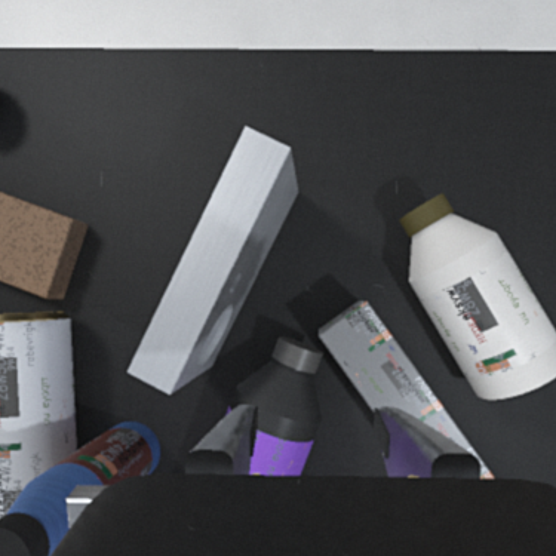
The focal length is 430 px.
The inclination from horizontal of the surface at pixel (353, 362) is 0 degrees.
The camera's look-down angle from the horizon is 84 degrees.
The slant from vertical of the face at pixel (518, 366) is 75 degrees.
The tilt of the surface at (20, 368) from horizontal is 25 degrees.
